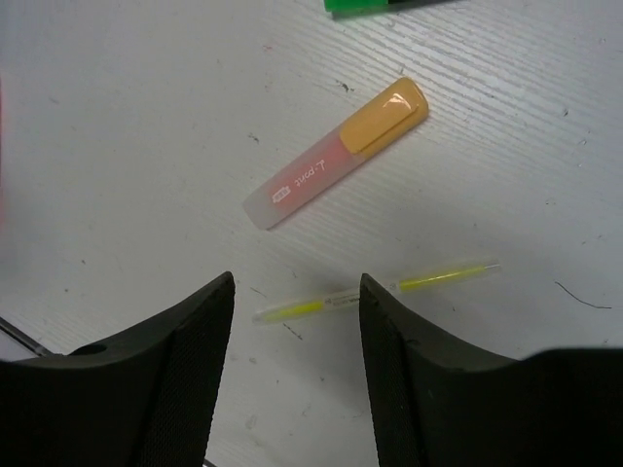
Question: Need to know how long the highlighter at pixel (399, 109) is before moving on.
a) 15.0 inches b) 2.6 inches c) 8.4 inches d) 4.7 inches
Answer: d

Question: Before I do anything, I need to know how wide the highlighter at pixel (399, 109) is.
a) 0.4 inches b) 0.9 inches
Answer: b

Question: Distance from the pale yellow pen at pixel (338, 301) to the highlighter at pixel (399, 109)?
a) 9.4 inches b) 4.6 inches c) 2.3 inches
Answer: b

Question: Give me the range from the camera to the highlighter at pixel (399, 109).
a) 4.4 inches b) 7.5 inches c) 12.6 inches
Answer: b

